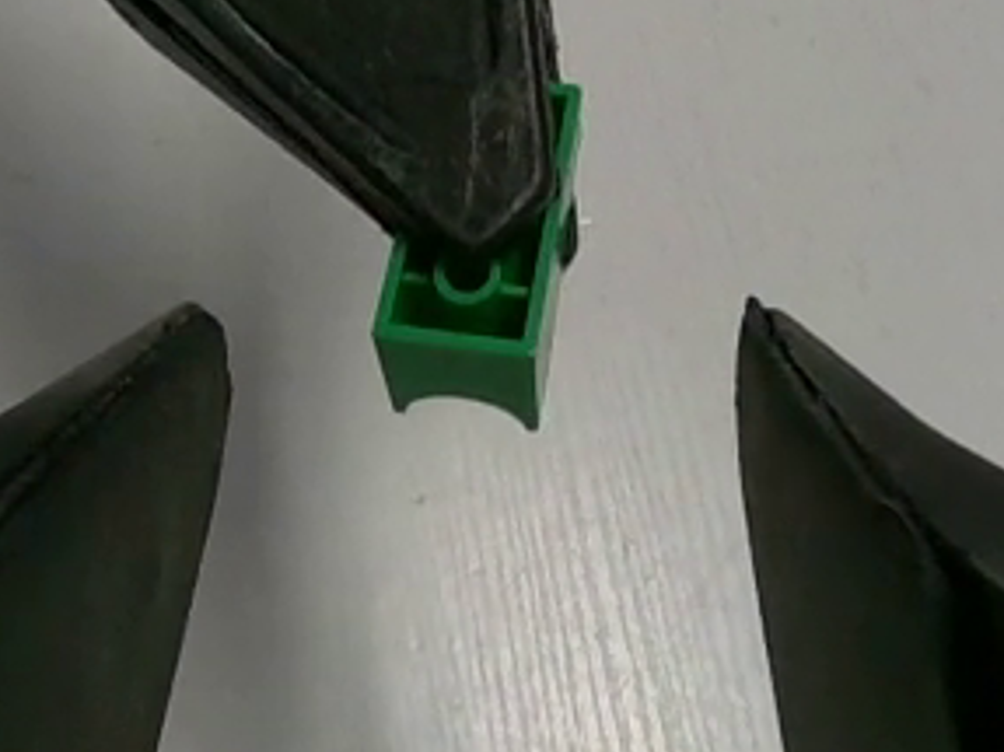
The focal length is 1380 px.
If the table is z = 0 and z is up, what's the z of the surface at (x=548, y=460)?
Around 0.000 m.
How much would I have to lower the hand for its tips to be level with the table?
Around 0.192 m.
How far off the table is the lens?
Around 0.329 m.
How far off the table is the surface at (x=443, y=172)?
Around 0.216 m.
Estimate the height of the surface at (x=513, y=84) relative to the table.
Around 0.219 m.
